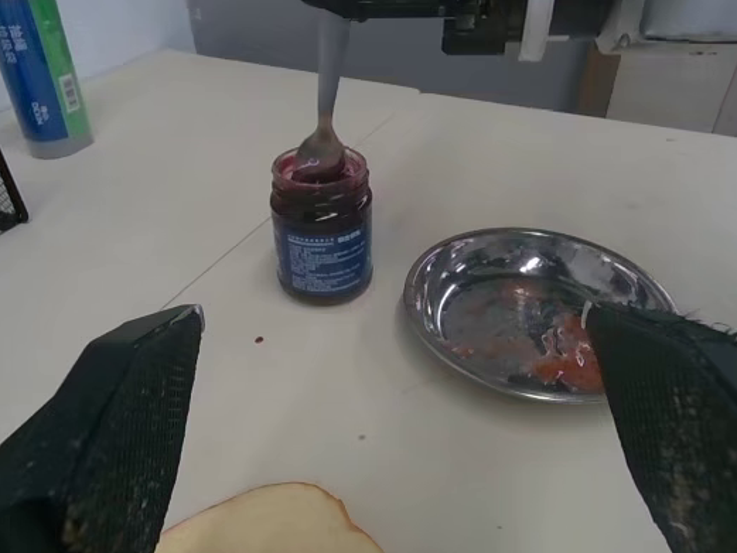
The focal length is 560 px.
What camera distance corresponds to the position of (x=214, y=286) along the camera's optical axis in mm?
339

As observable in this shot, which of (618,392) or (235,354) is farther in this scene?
(235,354)

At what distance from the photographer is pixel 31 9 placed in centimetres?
42.3

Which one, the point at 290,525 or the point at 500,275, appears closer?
the point at 290,525

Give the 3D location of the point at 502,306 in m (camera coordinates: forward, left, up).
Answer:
(0.318, -0.076, -0.017)

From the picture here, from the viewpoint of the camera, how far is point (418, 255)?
363 mm

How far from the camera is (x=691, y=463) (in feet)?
0.240

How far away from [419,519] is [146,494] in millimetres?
167

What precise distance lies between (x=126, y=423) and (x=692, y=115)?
0.849 metres

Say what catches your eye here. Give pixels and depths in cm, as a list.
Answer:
- spoon [326, 98]: 28.6 cm

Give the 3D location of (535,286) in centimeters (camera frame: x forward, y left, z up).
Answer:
(32.8, -9.7, -0.6)

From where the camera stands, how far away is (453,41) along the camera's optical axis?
23.4cm

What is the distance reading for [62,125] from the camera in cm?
47.5

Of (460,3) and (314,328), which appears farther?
(314,328)

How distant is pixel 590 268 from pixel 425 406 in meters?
0.135

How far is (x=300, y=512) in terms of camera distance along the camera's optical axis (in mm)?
207

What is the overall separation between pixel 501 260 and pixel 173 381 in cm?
27.7

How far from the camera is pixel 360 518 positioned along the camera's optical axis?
8.60 inches
